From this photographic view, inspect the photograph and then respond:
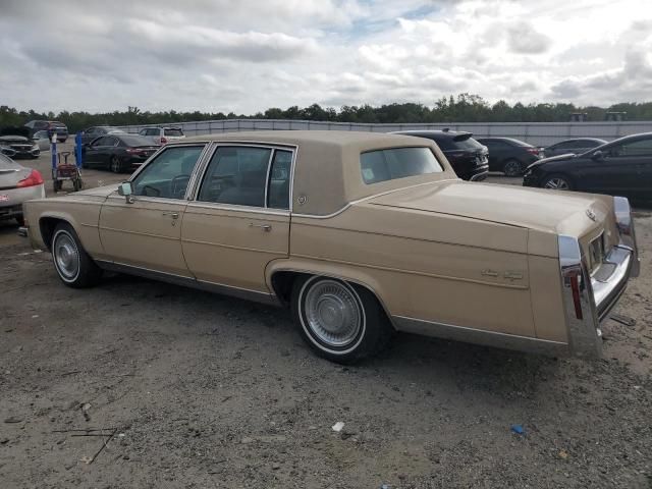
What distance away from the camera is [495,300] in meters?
2.95

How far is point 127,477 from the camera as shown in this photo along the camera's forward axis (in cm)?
264

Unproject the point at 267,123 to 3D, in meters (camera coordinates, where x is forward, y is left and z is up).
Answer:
(39.12, 4.23, 8.72)

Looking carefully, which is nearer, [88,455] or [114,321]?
[88,455]

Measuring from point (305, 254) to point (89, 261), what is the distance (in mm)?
2850

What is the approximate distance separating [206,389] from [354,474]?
48.9 inches

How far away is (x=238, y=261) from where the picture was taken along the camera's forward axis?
4.02 m

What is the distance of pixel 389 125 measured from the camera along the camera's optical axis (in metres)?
33.8

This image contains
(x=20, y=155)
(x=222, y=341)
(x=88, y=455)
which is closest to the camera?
(x=88, y=455)

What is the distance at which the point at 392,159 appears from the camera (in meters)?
4.25

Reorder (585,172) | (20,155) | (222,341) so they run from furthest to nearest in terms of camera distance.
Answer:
1. (20,155)
2. (585,172)
3. (222,341)

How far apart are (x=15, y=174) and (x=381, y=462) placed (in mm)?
7993

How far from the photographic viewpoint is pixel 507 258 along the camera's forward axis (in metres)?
2.88

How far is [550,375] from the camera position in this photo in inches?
142

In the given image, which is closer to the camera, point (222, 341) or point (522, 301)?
point (522, 301)

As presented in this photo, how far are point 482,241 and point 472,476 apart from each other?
1.19 meters

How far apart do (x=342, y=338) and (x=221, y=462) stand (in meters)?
1.29

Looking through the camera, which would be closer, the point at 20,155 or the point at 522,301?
the point at 522,301

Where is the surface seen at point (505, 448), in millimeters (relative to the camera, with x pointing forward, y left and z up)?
(2816, -935, -1062)

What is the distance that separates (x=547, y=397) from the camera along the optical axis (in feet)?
10.9

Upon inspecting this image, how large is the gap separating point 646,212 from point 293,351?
854 centimetres

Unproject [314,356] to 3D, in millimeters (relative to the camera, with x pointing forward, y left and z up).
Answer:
(3936, 85, -810)

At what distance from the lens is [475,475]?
2607 millimetres
